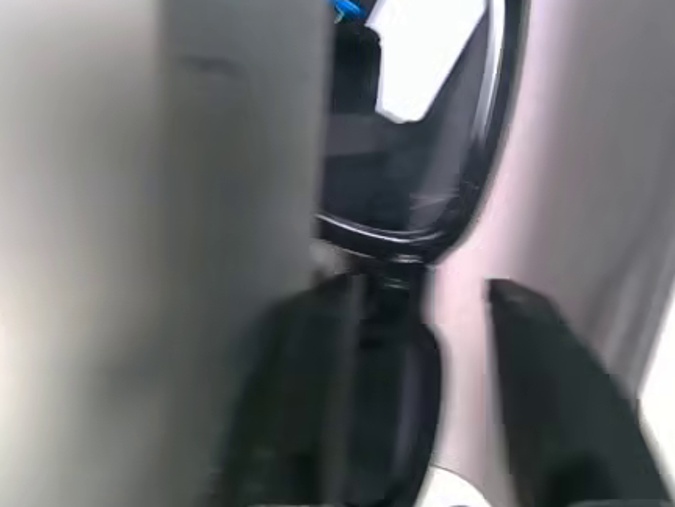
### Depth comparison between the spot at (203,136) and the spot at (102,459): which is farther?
spot at (102,459)

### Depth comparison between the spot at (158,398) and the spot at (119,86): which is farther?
spot at (158,398)

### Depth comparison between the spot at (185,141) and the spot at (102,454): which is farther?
spot at (102,454)

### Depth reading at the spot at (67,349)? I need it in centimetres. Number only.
12.2

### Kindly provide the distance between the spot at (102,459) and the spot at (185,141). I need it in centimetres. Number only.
7.2

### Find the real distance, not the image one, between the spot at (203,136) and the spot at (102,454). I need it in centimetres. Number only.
7.3

